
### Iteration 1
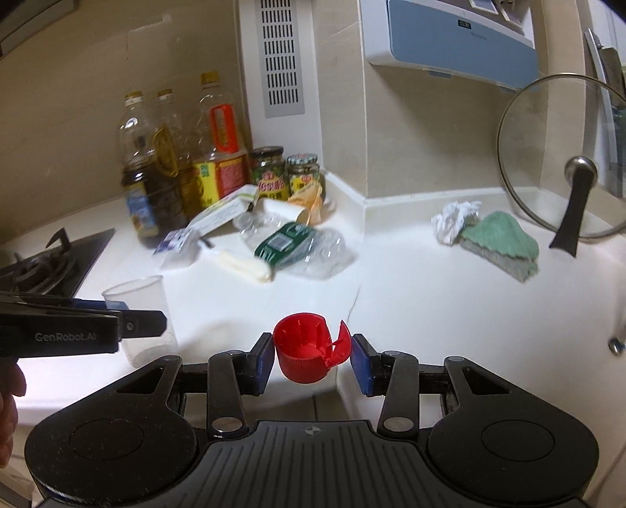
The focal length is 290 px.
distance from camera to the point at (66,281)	40.6 cm.
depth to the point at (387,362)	9.7 cm.
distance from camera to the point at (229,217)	45.8 cm.
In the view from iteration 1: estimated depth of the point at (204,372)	8.6 cm.

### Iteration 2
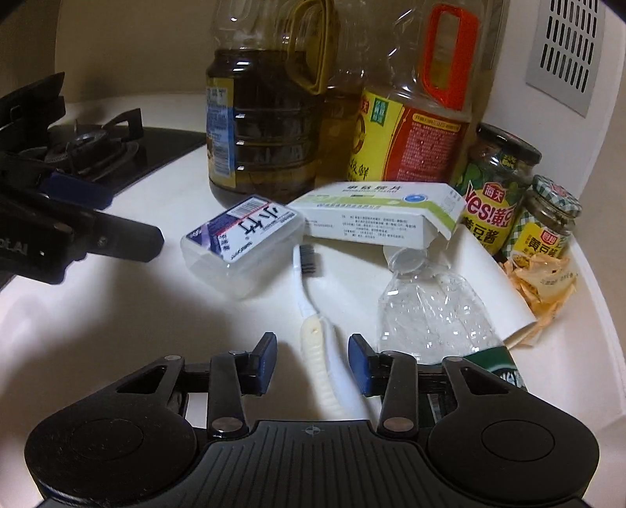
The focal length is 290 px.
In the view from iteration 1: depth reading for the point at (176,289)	36.6 cm.
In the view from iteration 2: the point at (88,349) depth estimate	13.7 cm.
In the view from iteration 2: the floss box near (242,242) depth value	17.9 cm.
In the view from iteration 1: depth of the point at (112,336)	12.4 cm.
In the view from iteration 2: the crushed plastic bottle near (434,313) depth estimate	17.1 cm.
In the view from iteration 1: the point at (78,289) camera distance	39.1 cm.
